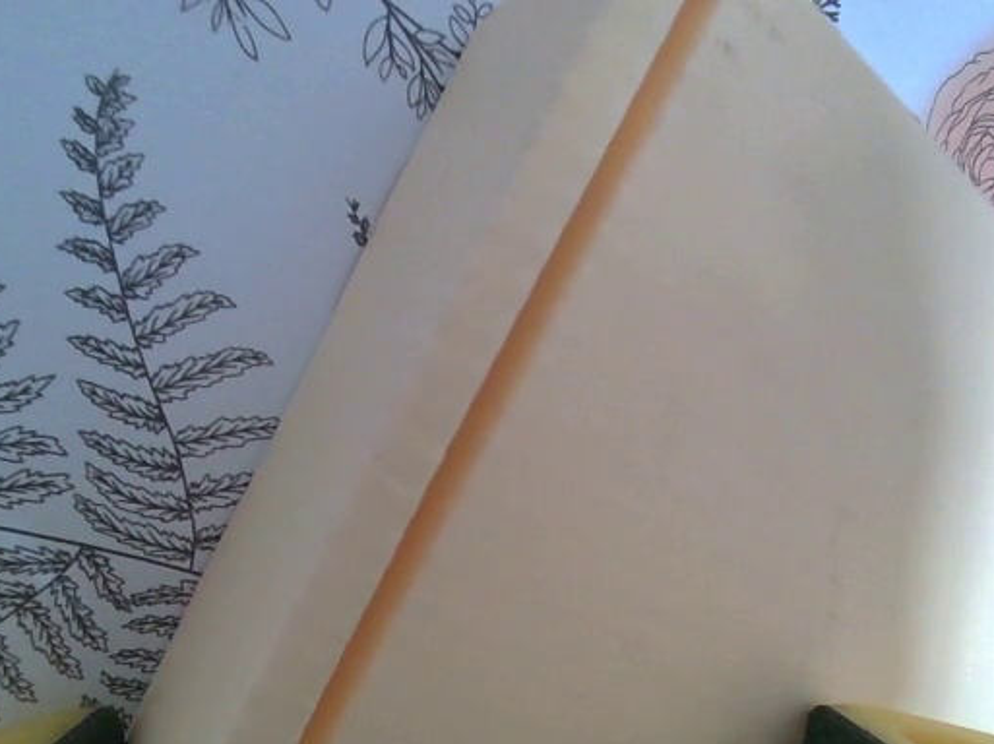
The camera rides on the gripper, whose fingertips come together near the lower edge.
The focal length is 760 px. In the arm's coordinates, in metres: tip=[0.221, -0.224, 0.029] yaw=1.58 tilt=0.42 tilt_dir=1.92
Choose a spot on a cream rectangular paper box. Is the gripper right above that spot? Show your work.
Cream rectangular paper box: pixel (663, 454)
Where the gripper would land: (459, 742)
Error right in the image ≈ 0.022 m
Error up in the image ≈ 0.036 m
Image right, in the arm's axes = (cos(yaw), sin(yaw)) = (cos(1.58), sin(1.58)) = (-0.009, 1.000)
Image up, in the arm's axes = (-sin(yaw), cos(yaw)) = (-1.000, -0.009)
Move = error right · image right + error up · image up = 0.022 · (-0.009, 1.000) + 0.036 · (-1.000, -0.009) = (-0.036, 0.022) m
Goal = tip + move = (0.221, -0.224) + (-0.036, 0.022) = (0.185, -0.202) m
Distance to move = √((-0.036)² + 0.022²) = 0.042 m
Lined up (within 0.02 m)? 0.042 ≥ 0.02, so no
